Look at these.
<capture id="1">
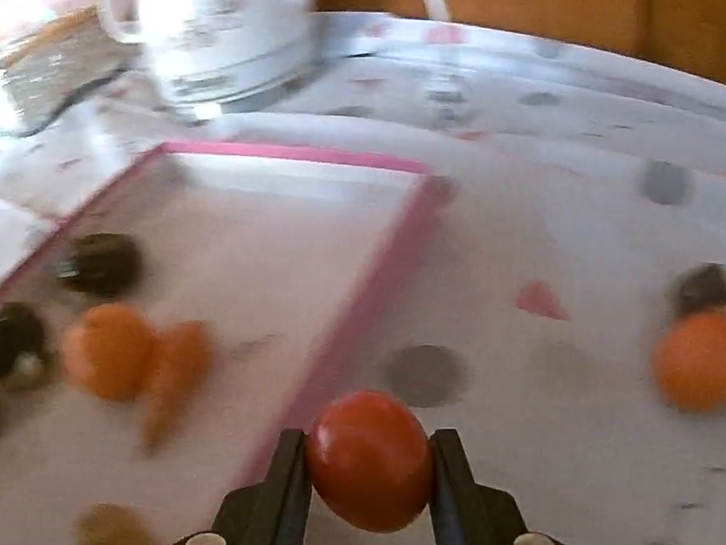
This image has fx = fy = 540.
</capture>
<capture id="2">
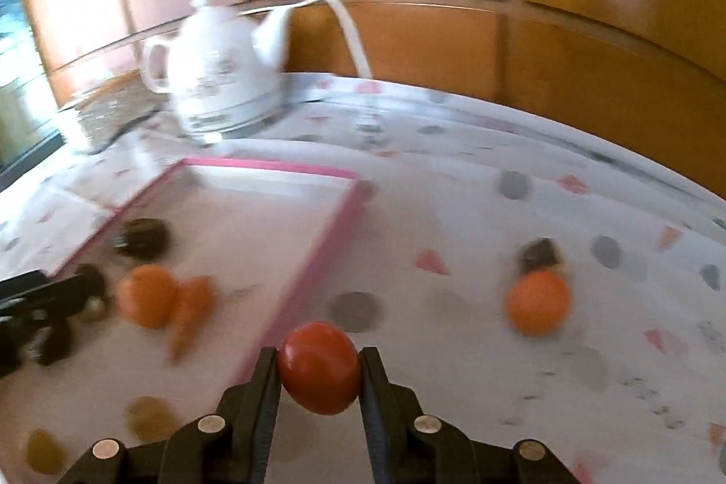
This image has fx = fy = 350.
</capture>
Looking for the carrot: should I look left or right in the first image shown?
left
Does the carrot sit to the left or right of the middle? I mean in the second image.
left
